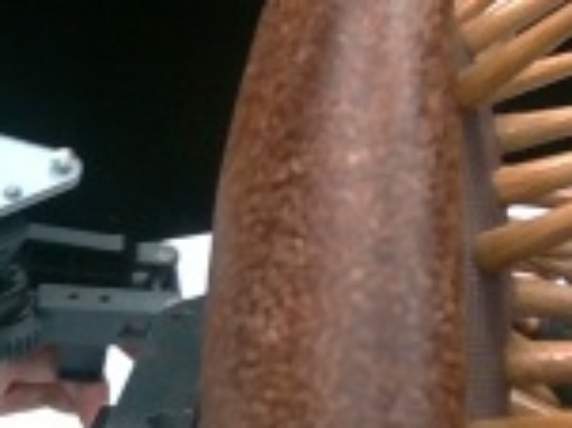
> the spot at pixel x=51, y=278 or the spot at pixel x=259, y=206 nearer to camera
the spot at pixel x=259, y=206
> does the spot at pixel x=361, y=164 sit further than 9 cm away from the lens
no
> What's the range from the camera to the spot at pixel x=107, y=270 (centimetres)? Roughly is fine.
roughly 27 cm
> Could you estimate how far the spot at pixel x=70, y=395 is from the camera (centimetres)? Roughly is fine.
roughly 31 cm
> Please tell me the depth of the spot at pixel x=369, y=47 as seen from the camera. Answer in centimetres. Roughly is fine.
roughly 6 cm
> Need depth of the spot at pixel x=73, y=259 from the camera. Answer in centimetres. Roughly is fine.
roughly 27 cm
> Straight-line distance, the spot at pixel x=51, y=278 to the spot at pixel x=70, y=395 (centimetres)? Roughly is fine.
roughly 7 cm
